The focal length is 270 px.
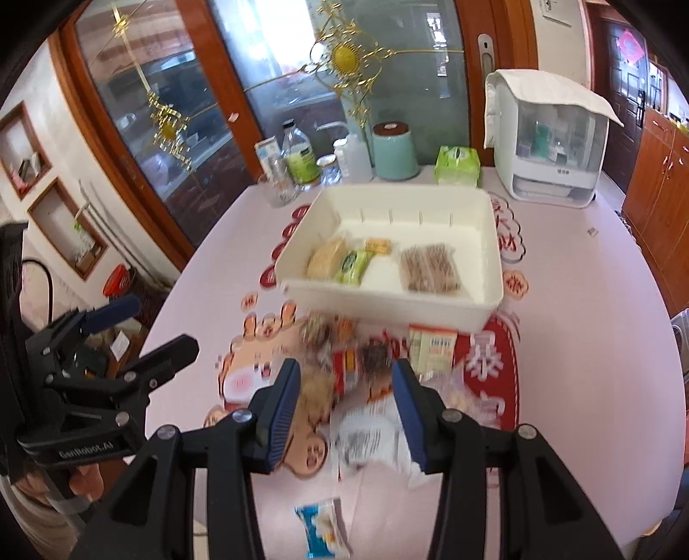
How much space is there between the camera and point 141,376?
99 mm

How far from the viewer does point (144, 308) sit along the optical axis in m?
1.178

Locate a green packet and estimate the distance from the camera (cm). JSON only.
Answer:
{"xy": [353, 267], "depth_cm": 43.8}

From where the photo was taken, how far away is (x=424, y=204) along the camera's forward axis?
45.0 cm

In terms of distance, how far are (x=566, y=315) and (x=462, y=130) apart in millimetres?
541

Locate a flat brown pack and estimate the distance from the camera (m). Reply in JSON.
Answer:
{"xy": [430, 269], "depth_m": 0.365}

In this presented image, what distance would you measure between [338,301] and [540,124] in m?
0.530

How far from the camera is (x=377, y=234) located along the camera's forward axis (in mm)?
498

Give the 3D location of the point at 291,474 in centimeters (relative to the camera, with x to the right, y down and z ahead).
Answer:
(-6.9, 22.8, 27.8)

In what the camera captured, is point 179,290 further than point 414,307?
Yes

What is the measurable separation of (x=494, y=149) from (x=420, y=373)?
2.008 feet

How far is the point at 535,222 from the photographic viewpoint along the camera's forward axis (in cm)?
43.0

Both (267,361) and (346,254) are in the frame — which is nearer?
(267,361)

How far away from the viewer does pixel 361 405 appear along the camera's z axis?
1.043 feet

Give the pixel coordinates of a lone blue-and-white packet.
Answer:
(321, 532)

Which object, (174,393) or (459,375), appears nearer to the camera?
(459,375)

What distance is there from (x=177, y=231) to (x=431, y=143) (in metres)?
1.213

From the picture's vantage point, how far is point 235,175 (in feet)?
2.841

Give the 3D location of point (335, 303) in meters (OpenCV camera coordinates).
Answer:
(-0.013, 0.009, 0.366)

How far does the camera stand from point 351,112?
1.897ft

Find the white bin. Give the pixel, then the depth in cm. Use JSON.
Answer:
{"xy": [495, 241], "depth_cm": 32.0}
